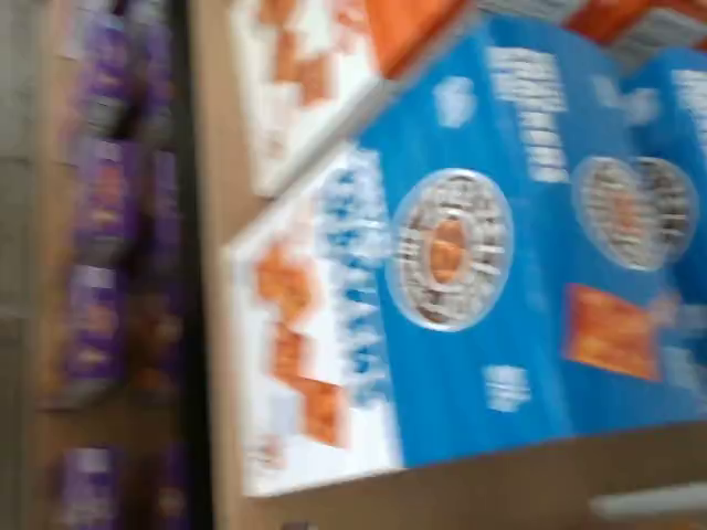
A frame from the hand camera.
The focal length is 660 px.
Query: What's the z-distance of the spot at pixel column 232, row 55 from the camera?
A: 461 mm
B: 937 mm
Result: A
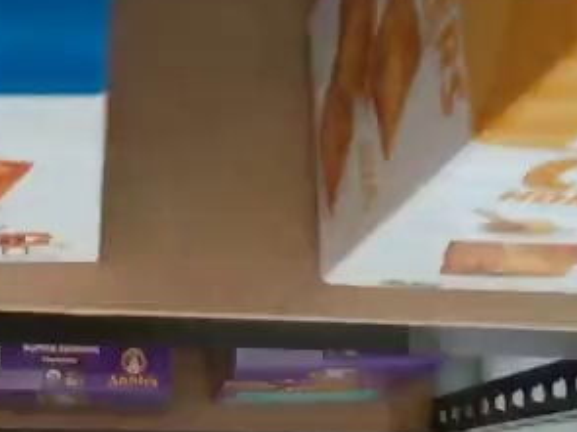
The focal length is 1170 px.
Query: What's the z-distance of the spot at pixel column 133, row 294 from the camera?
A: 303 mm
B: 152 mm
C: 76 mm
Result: A
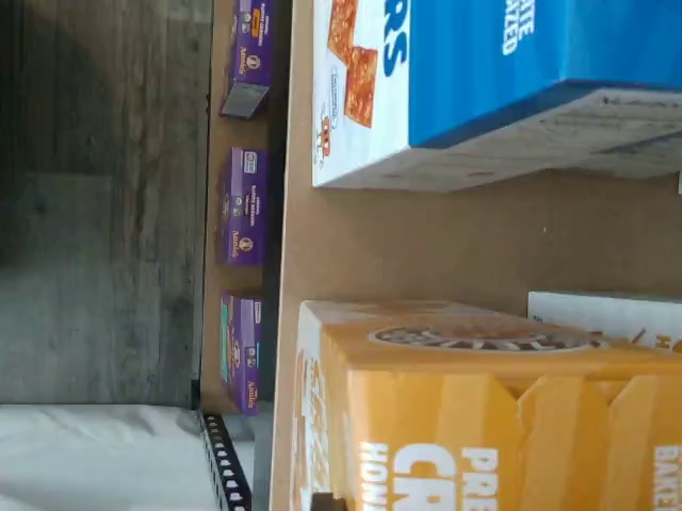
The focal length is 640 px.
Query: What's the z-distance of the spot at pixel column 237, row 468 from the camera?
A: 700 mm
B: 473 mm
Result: A
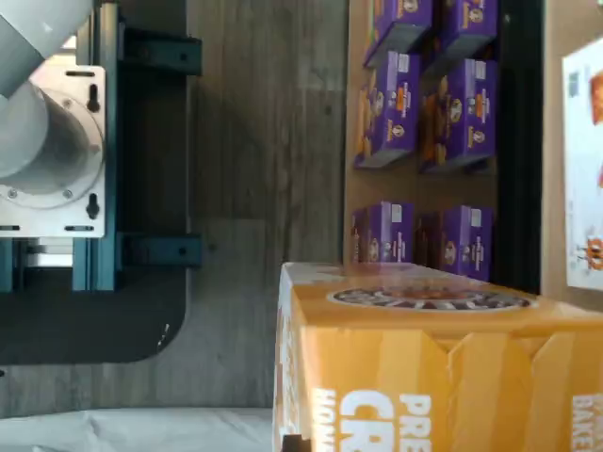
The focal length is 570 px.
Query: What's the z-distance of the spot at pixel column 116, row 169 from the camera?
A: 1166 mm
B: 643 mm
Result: B
